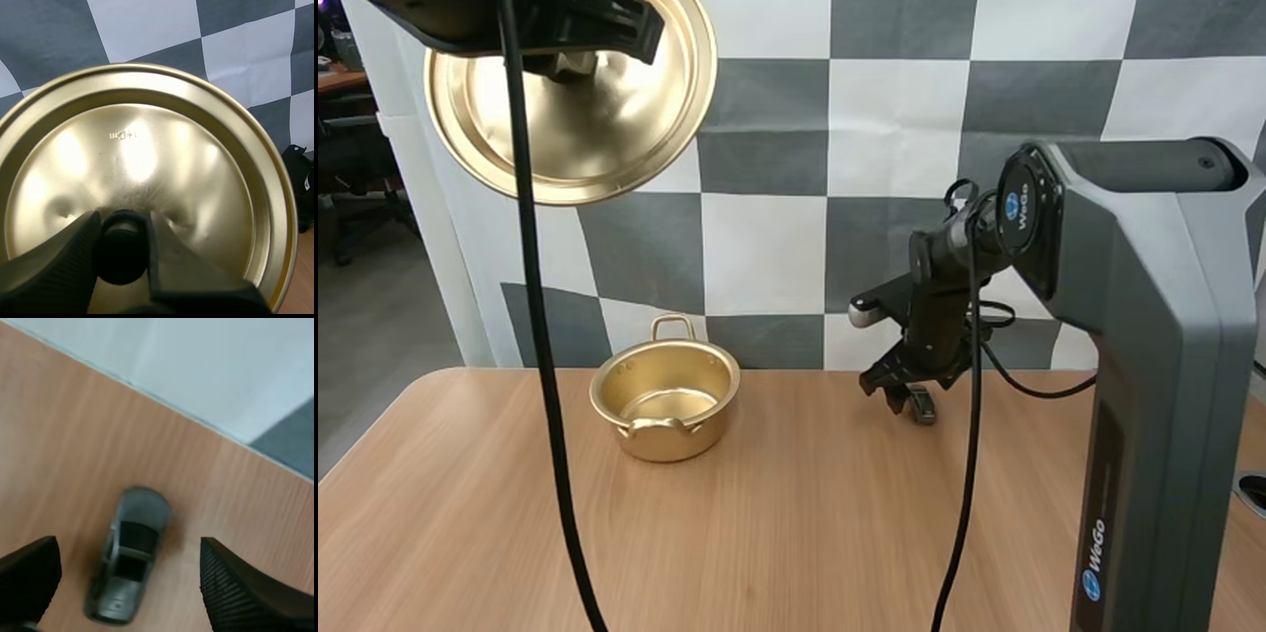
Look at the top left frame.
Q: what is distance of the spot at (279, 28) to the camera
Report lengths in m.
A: Maybe 0.429 meters.
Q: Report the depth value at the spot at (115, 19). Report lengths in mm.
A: The depth is 382 millimeters.
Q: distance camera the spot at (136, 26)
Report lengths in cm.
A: Roughly 39.4 centimeters from the viewpoint.
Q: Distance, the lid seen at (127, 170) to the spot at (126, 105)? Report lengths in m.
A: About 0.040 meters apart.
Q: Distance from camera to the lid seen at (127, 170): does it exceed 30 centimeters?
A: no
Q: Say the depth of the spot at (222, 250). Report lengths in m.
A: It's roughly 0.148 meters from the lens.
